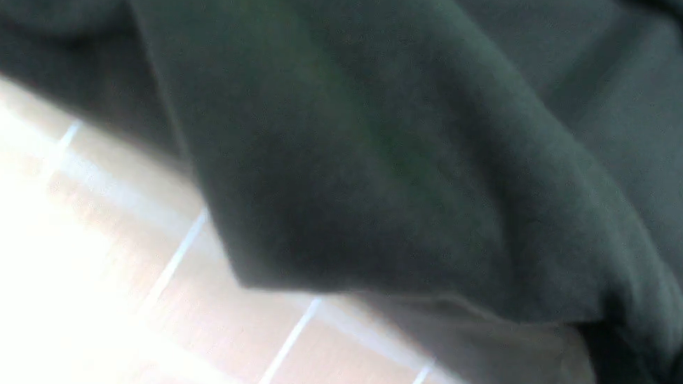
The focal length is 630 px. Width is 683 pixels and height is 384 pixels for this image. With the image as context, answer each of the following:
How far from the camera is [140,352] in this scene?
0.21 m

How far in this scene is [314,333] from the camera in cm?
21.6

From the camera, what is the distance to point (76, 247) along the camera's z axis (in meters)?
0.21

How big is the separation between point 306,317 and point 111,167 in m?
0.08

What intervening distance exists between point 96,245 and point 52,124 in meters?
0.04

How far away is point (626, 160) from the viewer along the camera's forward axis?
20.9 centimetres

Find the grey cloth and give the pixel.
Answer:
(381, 144)

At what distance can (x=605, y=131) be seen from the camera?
0.21 m

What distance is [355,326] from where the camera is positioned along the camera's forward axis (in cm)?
21.6

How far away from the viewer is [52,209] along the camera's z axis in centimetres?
20.5

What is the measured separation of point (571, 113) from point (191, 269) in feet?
0.44

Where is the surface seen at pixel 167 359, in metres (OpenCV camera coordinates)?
(-0.057, 0.056, 0.215)

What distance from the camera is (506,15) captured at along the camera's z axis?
203 millimetres

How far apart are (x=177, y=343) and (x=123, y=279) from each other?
0.090ft

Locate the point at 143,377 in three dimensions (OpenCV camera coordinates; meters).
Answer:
(-0.065, 0.061, 0.216)
